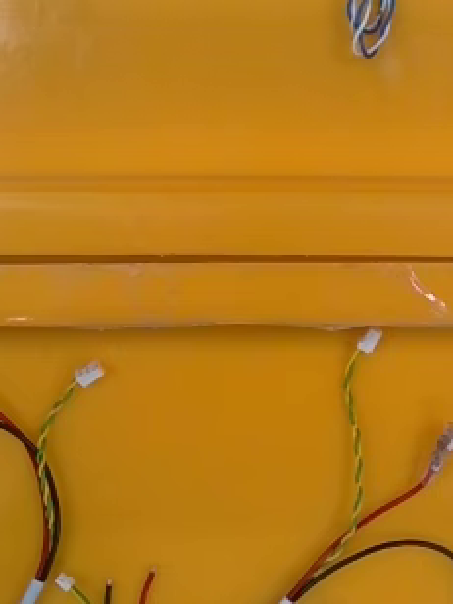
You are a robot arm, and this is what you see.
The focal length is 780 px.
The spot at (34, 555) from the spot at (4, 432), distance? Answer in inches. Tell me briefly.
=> Straight line: 1.8 inches.
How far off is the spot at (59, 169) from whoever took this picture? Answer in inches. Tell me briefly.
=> It's roughly 10.0 inches from the lens.
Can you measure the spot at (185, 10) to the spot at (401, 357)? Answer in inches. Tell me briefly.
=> roughly 5.0 inches
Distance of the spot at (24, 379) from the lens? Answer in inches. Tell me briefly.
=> 10.3 inches from the camera.
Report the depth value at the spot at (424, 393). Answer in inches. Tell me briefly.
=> About 10.1 inches.
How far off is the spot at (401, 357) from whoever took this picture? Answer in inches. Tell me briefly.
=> 10.0 inches.
